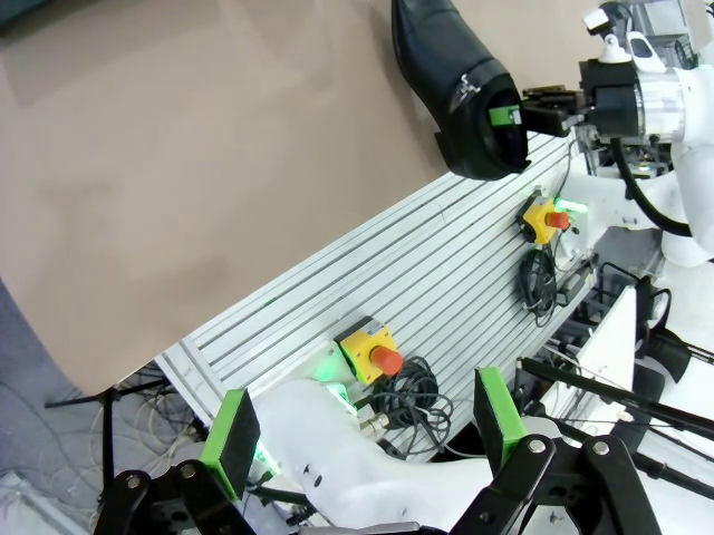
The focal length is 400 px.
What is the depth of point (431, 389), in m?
0.769
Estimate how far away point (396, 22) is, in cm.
40.3
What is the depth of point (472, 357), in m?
0.860
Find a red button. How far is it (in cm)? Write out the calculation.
Position in the image: (387, 359)
Edge pixels: (373, 348), (399, 369)
Span in the image = √((399 − 373)² + (369 − 348)²) = 33 px
True span ≈ 5.1 cm
Depth = focal length × true span / span in the image = 400 × 5.1 / 33 = 61.8 cm
